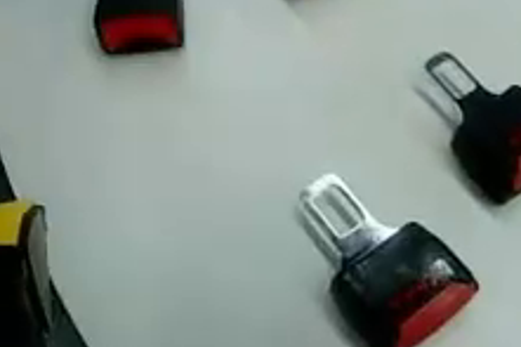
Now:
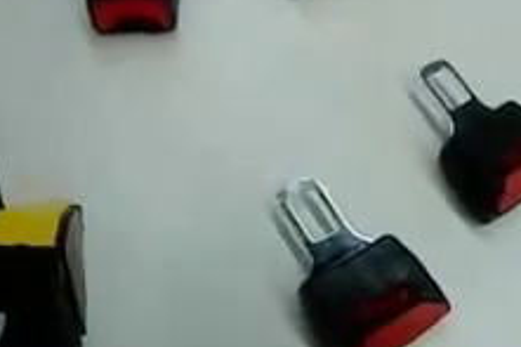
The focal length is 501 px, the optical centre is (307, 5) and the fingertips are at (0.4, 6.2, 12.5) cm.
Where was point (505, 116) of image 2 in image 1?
[511, 101]
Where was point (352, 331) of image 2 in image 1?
[388, 319]
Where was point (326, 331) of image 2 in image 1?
[362, 322]
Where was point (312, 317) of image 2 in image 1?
[346, 309]
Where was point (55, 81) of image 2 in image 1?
[68, 103]
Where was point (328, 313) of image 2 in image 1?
[362, 304]
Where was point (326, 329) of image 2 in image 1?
[361, 319]
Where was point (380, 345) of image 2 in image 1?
[414, 330]
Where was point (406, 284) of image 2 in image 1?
[435, 268]
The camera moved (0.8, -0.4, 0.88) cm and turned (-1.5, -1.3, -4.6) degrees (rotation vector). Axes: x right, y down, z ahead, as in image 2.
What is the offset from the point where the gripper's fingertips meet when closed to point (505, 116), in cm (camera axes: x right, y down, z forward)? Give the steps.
In image 1: (511, 101)
Lens distortion: too large to triangulate
Depth ≈ 24.0 cm
Right of the camera ≈ 10.2 cm
Down from the camera ≈ 5.7 cm
From the fingertips = (right, down, depth) − fingertips = (10.2, 5.7, 24.0) − (0.4, 6.2, 12.5) = (9.8, -0.5, 11.5) cm
If I closed now, would that point be between the fingertips? no
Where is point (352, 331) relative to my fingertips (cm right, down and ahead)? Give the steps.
In image 1: (388, 319)
Lens distortion: too large to triangulate
Depth ≈ 16.9 cm
Right of the camera ≈ 1.8 cm
Down from the camera ≈ 13.0 cm
From the fingertips = (right, down, depth) − fingertips = (1.8, 13.0, 16.9) − (0.4, 6.2, 12.5) = (1.4, 6.8, 4.4) cm
If I closed now, would that point be between the fingertips? no
